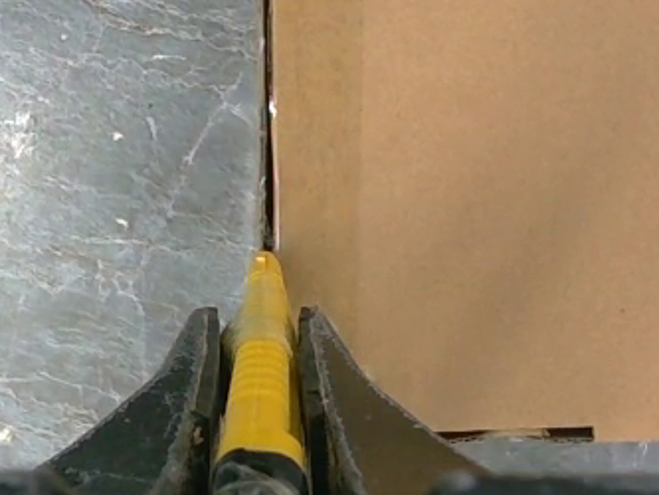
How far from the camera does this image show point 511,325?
216mm

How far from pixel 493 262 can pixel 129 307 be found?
0.107 metres

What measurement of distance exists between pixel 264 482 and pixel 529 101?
0.160 metres

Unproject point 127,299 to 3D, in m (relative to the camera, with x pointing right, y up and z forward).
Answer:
(-0.061, -0.016, 0.231)

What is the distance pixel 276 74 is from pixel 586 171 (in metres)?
0.091

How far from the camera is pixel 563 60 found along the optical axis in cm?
21.8

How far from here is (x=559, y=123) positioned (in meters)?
0.218

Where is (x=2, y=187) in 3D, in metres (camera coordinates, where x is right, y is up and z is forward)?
(-0.098, 0.018, 0.225)

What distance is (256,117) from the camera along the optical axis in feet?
0.775

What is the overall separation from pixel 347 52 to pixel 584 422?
12.2 centimetres

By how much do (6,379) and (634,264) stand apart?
18.5cm

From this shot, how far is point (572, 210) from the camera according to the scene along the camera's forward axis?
8.62 inches

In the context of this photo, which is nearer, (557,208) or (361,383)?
(361,383)

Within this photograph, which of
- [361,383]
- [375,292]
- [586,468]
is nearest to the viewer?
[361,383]

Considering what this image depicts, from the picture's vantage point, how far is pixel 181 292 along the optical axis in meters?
0.234

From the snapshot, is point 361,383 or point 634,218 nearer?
point 361,383

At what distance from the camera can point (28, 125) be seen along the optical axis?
226 mm

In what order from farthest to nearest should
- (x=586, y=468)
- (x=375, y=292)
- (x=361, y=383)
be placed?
(x=586, y=468)
(x=375, y=292)
(x=361, y=383)

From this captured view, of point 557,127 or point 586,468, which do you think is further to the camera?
point 586,468

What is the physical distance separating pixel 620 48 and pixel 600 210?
0.046m

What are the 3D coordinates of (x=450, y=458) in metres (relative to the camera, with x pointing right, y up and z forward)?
(0.013, -0.022, 0.083)

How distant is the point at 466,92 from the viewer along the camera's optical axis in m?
0.214

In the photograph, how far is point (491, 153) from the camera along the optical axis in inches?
8.46
